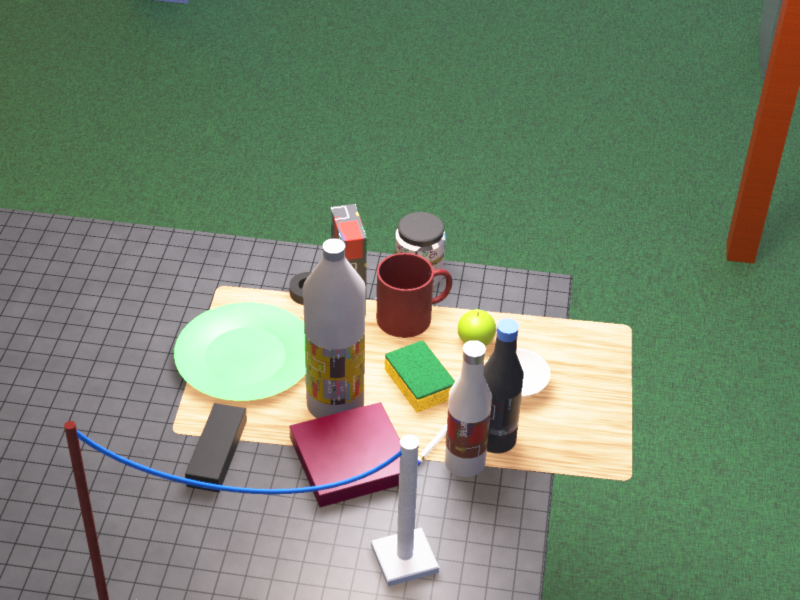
The camera depth at the mug at (411, 303) is 7.3 feet.
The estimated depth of the bottle at (468, 415) from the camera is 6.5 feet.
Looking at the spot at (639, 532) and the spot at (532, 385), what sits nearer the lens is the spot at (532, 385).
The distance from the camera to the spot at (40, 98) is 13.0 feet.
The vector from the mug at (411, 303) to the spot at (340, 425) has a length of 0.8 feet.
Of the spot at (604, 119) and the spot at (326, 371), the shallower in depth is the spot at (326, 371).
Seen from the camera, the spot at (340, 425) lies at a depth of 6.9 feet.
